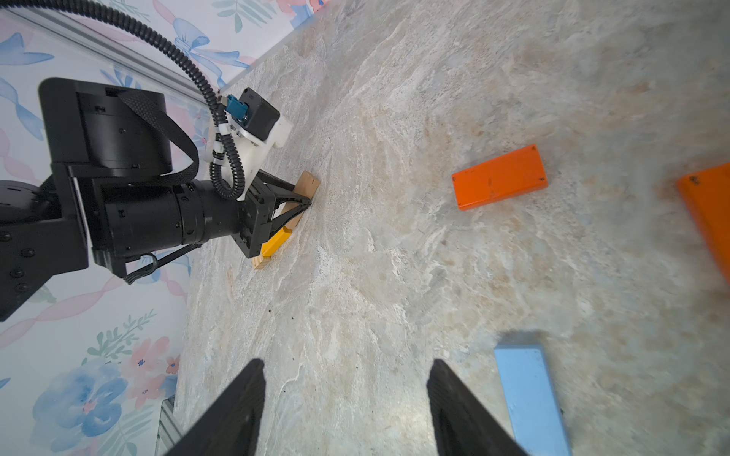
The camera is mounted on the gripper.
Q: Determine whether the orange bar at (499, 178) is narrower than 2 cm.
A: no
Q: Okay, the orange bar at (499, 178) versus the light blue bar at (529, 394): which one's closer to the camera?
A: light blue bar
